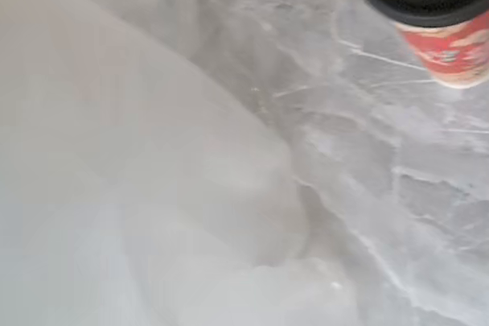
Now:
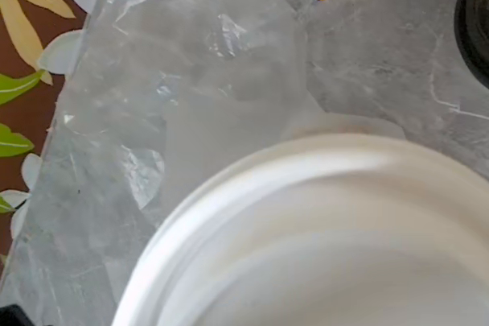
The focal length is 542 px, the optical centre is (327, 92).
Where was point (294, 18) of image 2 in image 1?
out of view
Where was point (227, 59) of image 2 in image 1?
out of view
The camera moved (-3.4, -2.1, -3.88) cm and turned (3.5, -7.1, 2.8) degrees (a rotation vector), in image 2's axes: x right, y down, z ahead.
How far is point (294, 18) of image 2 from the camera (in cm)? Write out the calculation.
Same point in image 1: out of view, so can't triangulate
Estimated depth: about 56.2 cm
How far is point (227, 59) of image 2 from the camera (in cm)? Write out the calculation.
Same point in image 1: out of view, so can't triangulate
Estimated depth: about 56.7 cm
